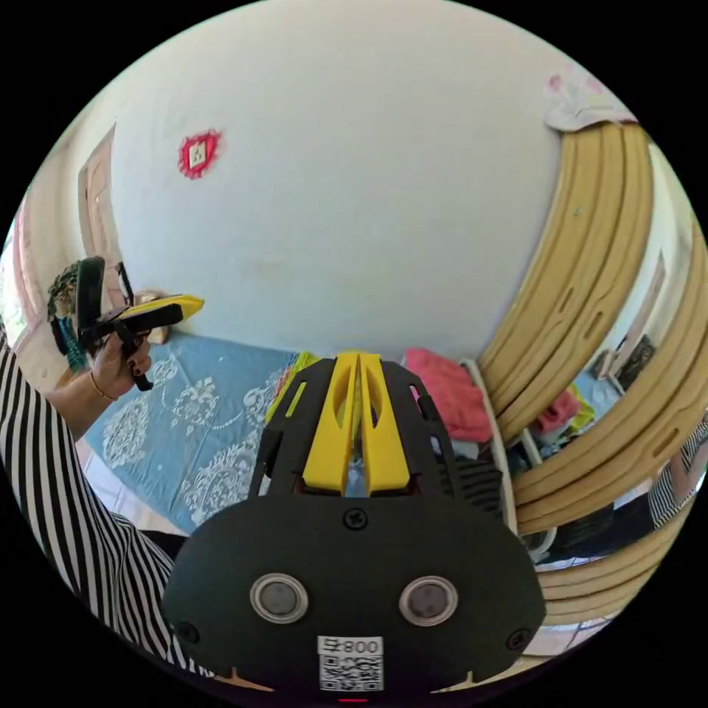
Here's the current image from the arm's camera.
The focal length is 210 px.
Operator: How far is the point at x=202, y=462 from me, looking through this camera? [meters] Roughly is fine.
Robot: 0.62 m from the camera.
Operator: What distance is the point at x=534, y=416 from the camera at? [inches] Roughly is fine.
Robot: 22 in, roughly.
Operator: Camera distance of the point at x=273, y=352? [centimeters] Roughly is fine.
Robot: 101 cm from the camera.
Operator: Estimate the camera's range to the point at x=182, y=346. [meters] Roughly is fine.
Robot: About 0.96 m.
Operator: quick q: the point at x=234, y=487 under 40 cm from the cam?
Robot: no
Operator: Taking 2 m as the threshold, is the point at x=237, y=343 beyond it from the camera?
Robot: no
